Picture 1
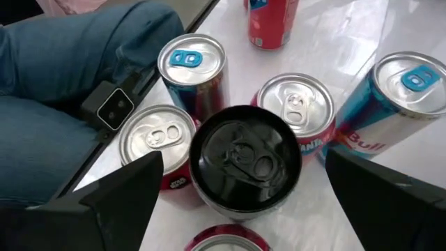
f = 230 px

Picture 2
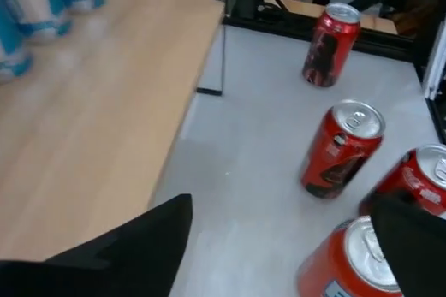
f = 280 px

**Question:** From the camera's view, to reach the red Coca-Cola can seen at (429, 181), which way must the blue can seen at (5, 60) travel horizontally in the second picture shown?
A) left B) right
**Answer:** B

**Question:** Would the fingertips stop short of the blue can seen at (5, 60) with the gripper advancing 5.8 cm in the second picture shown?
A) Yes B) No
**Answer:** A

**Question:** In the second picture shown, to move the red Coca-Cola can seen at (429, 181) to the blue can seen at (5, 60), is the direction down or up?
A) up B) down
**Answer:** A

